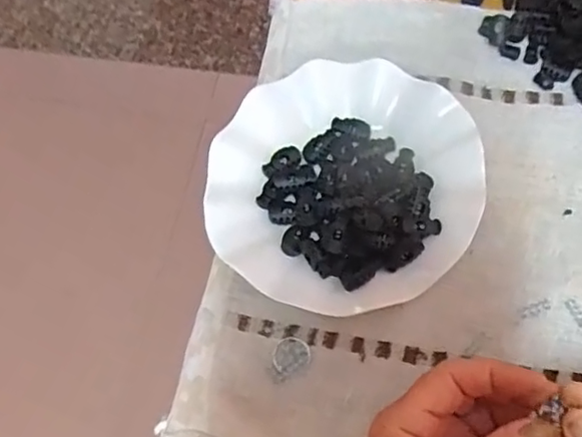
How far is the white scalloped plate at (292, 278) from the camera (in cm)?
40.7
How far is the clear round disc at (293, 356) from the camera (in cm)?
38.3
